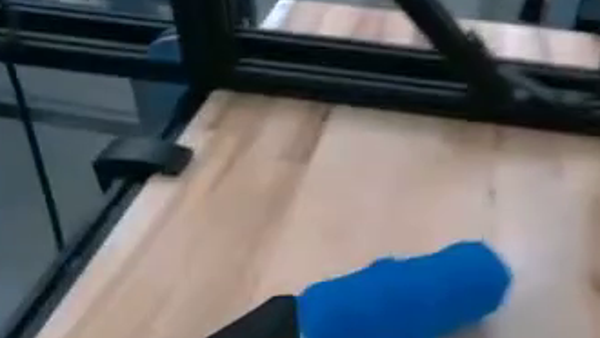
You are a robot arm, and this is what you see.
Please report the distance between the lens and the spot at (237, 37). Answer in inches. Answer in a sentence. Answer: The spot at (237, 37) is at a depth of 19.5 inches.
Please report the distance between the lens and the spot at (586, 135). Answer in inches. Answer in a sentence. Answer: The spot at (586, 135) is at a depth of 16.7 inches.
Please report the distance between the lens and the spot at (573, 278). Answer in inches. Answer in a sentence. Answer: The spot at (573, 278) is at a depth of 12.4 inches.
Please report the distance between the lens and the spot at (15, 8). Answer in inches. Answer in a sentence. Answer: The spot at (15, 8) is at a depth of 22.0 inches.
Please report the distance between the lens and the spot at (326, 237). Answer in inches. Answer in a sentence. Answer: The spot at (326, 237) is at a depth of 14.0 inches.
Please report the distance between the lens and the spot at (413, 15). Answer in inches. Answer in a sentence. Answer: The spot at (413, 15) is at a depth of 16.4 inches.
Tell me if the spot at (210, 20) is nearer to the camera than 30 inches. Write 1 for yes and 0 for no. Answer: 1
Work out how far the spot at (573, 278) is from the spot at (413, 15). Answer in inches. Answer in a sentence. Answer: In the real scene, the spot at (573, 278) and the spot at (413, 15) are separated by 8.4 inches, point to point.
